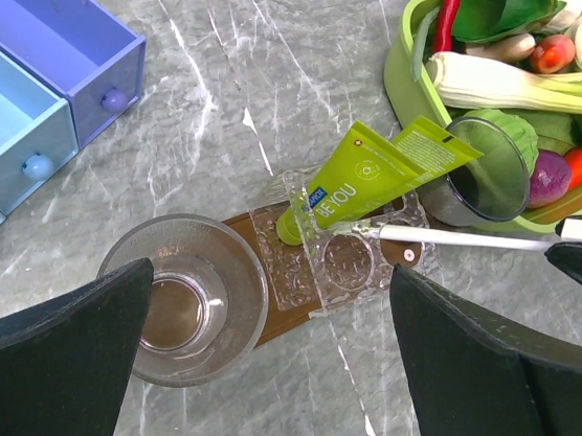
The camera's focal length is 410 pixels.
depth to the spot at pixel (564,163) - 43.5 centimeters
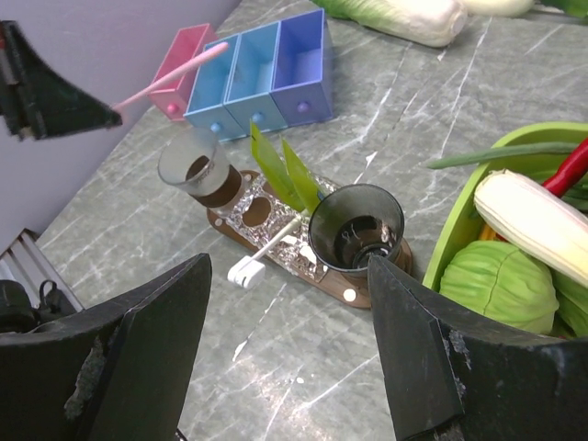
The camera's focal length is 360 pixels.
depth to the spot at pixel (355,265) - 36.8 centimeters
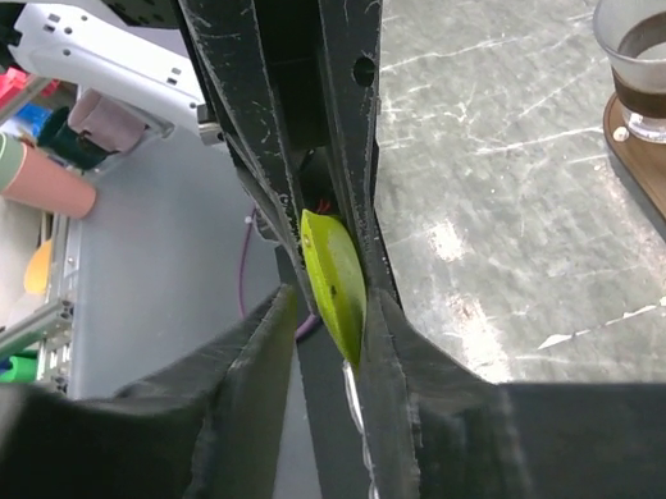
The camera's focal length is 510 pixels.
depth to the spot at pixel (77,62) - 42.3 centimeters
